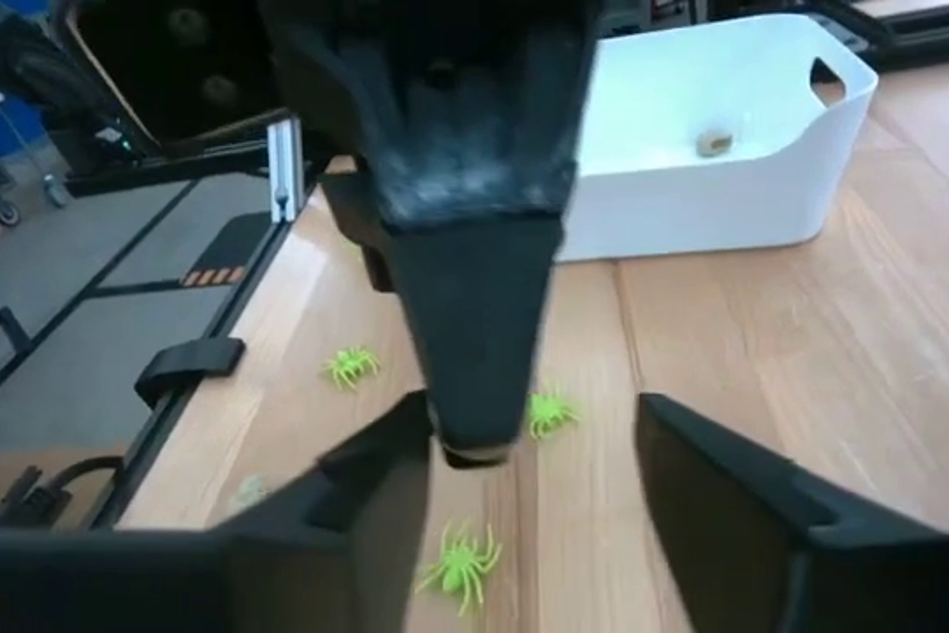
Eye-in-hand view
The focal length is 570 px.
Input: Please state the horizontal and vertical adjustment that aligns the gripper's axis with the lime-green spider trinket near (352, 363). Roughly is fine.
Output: Left by 75 millimetres; down by 71 millimetres
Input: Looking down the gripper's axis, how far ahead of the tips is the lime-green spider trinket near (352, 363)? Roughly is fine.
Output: 173 millimetres
